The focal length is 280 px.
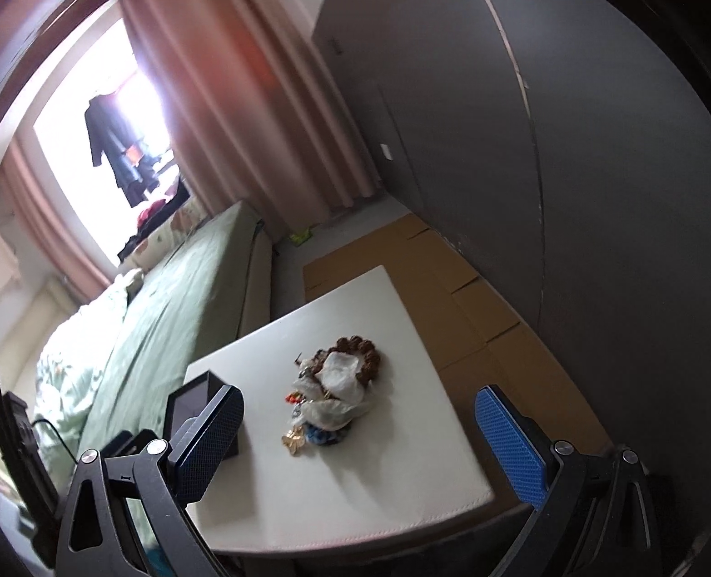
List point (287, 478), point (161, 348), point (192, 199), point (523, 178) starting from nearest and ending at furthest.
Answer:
point (287, 478)
point (523, 178)
point (161, 348)
point (192, 199)

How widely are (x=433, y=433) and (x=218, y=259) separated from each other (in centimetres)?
94.0

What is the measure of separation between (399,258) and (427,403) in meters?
0.99

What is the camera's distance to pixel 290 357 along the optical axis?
1.265ft

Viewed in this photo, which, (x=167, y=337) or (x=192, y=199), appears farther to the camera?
(x=192, y=199)

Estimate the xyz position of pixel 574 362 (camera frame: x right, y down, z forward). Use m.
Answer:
(0.524, 0.166, 0.501)

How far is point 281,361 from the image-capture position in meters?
0.39

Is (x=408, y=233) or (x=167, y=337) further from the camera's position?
(x=408, y=233)

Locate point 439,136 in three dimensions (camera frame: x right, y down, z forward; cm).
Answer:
(23.7, -43.9, 69.3)

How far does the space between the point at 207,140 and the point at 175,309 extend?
43.72 inches

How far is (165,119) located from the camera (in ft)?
3.79

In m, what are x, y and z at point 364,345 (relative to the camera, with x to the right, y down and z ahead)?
(0.010, 0.066, 0.318)

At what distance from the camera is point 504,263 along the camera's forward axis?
71.2 cm

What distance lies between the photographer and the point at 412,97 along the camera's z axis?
0.69 metres

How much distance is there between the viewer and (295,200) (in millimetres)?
1625

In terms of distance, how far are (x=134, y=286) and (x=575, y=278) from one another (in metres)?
2.10

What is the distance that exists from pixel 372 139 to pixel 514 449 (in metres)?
1.57

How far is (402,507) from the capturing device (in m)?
0.18

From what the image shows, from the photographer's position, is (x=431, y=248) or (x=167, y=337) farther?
(x=431, y=248)

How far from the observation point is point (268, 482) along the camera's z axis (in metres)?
0.25

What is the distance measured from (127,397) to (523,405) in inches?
40.73

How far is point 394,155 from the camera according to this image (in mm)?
1190

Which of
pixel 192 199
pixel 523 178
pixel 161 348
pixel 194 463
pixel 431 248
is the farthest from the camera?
pixel 192 199
